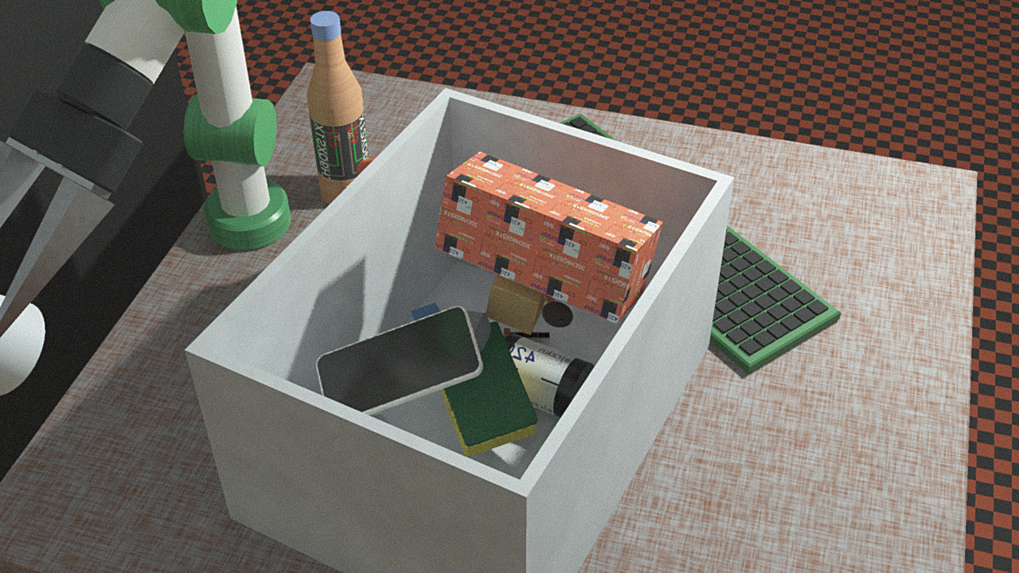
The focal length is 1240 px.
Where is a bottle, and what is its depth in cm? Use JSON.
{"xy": [334, 110], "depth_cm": 133.8}
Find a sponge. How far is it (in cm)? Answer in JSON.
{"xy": [491, 401], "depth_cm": 112.4}
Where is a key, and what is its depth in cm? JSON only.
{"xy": [556, 313], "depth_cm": 108.1}
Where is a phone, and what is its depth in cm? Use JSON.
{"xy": [402, 363], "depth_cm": 107.5}
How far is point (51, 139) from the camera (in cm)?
87.0
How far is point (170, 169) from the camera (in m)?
1.77
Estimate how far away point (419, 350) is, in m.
1.08
